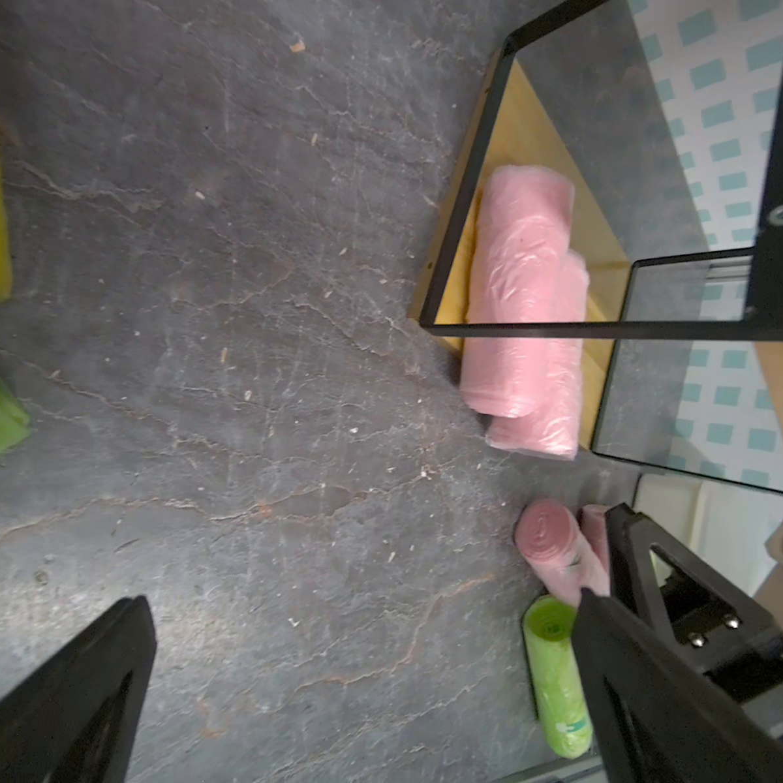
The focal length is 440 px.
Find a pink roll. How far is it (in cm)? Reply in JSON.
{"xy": [553, 545], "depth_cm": 35.7}
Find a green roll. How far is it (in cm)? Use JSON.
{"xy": [549, 618], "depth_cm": 40.4}
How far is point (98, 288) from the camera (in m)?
0.170
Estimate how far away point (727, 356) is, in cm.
71.6
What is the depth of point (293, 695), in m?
0.245
